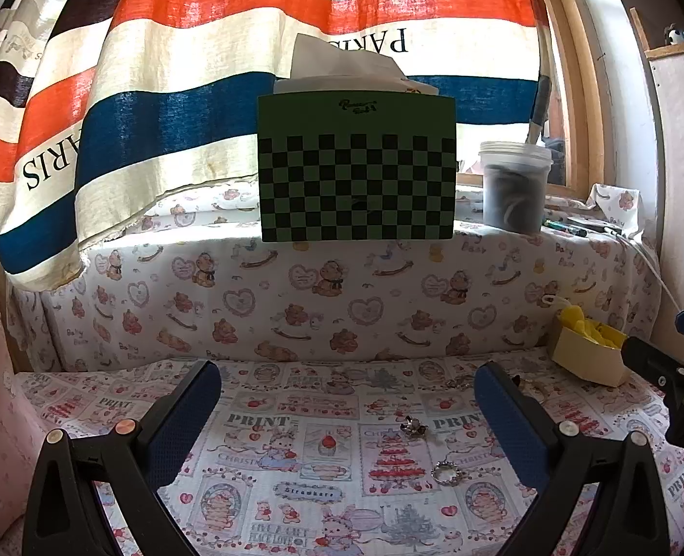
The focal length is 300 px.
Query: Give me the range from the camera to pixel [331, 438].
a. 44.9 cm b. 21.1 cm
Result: b
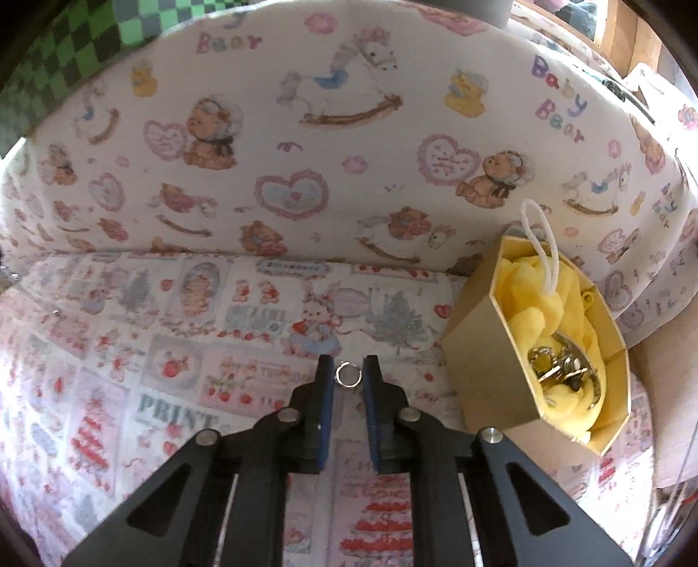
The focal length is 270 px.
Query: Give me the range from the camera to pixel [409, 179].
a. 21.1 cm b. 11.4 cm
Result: b
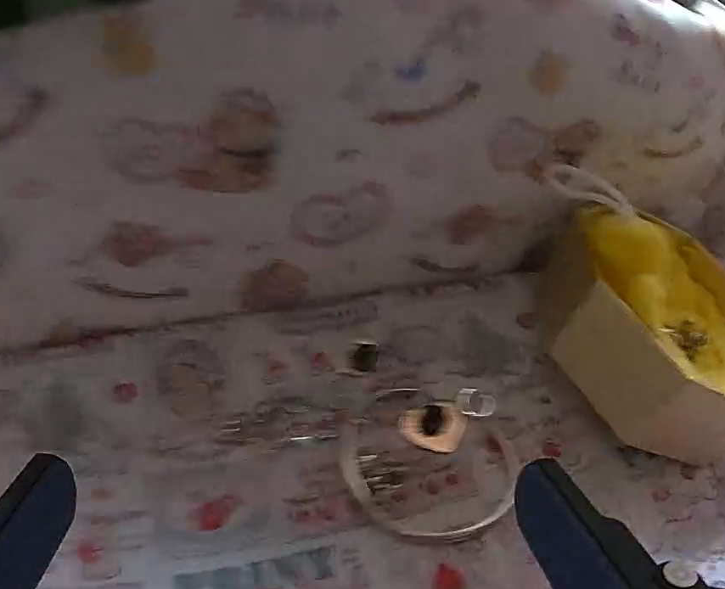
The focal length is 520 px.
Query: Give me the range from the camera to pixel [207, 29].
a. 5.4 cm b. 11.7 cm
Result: b
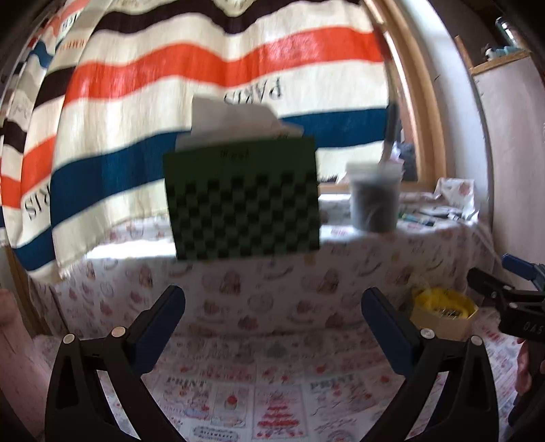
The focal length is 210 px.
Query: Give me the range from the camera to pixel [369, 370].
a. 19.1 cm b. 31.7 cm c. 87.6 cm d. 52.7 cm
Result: a
